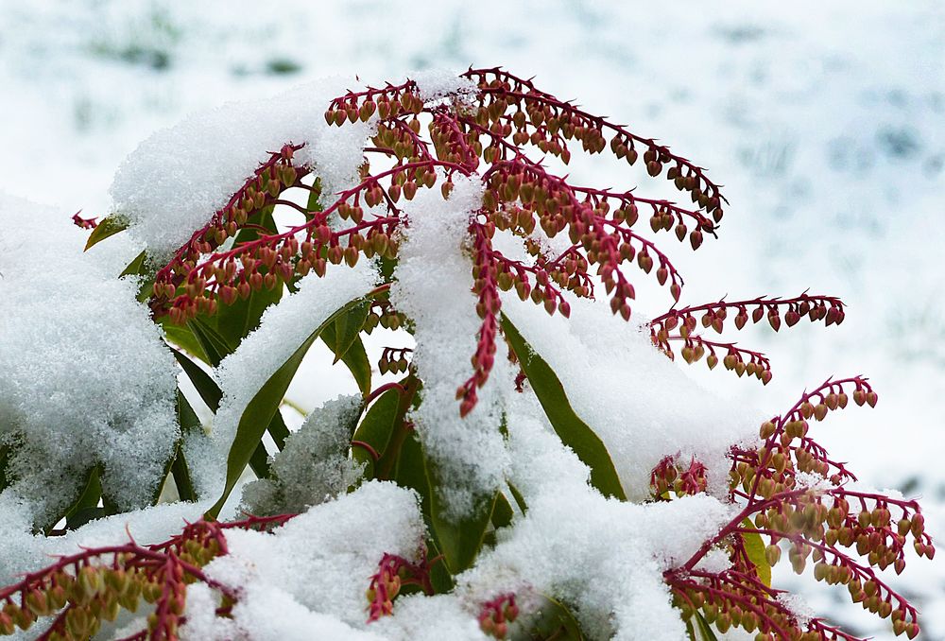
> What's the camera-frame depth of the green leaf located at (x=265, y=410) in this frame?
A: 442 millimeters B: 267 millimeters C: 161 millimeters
A
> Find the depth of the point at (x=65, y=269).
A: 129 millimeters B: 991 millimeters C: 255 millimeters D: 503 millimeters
D
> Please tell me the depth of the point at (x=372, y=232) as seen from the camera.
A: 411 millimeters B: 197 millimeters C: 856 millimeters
A
